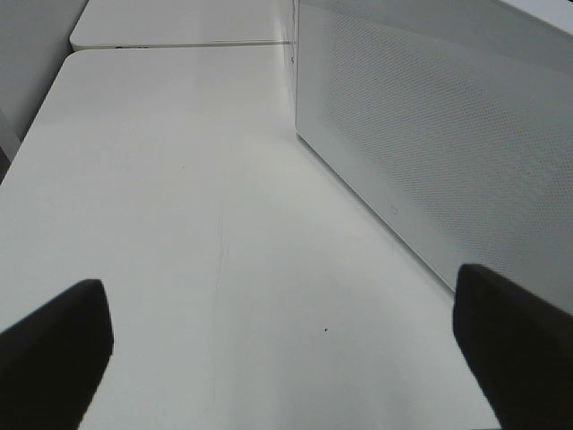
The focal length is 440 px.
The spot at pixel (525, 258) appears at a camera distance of 309 millimetres.
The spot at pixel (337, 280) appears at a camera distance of 412 millimetres.
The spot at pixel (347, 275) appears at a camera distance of 416 millimetres.
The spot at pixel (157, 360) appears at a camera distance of 364 millimetres.
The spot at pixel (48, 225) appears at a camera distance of 460 millimetres.
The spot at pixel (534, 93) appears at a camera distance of 254 millimetres.
